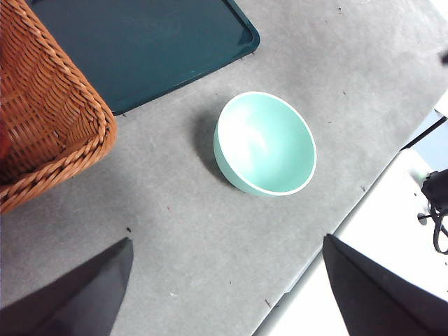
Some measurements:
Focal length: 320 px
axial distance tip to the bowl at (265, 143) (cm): 28.5
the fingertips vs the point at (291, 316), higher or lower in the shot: higher
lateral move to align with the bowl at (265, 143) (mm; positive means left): -45
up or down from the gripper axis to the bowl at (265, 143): down
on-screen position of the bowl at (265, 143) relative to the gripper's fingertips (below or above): above
